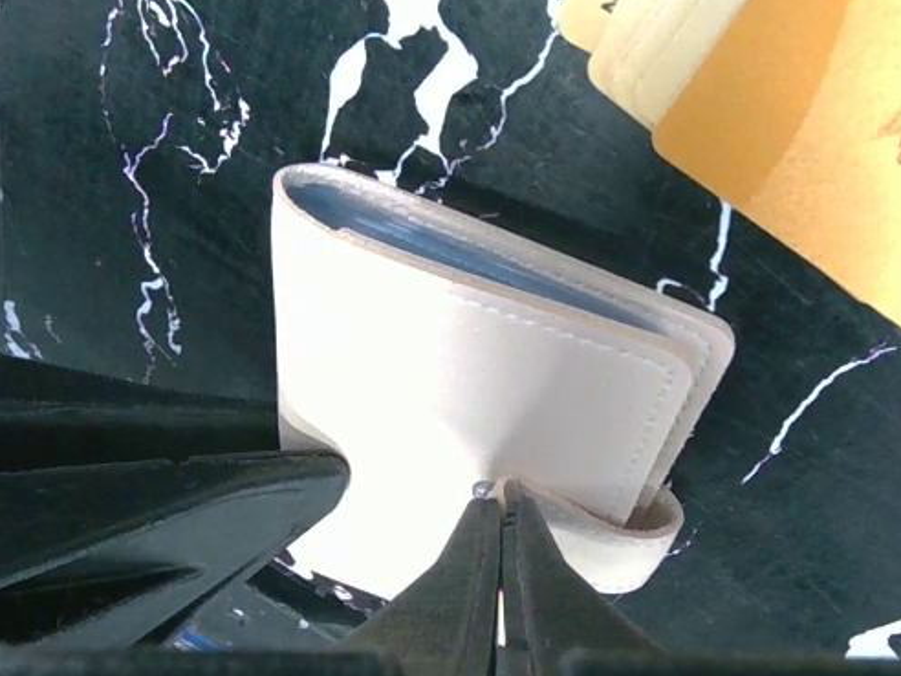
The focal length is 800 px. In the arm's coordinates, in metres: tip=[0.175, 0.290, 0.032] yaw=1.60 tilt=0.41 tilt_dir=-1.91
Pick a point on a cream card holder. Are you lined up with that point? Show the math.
Cream card holder: at (486, 363)
Where the gripper would land: (516, 484)
Gap right in the image ≈ -0.006 m
Gap up in the image ≈ 0.028 m
Image right, in the arm's axes = (cos(yaw), sin(yaw)) = (cos(1.60), sin(1.60)) = (-0.029, 1.000)
Image up, in the arm's axes = (-sin(yaw), cos(yaw)) = (-1.000, -0.029)
Move = gap right · image right + gap up · image up = -0.006 · (-0.029, 1.000) + 0.028 · (-1.000, -0.029) = (-0.028, -0.007) m
New position = tip + move = (0.175, 0.290) + (-0.028, -0.007) = (0.147, 0.283) m
Length of the move = √((-0.028)² + (-0.007)²) = 0.029 m
Lined up (within 0.02 m)? 0.029 ≥ 0.02, so no
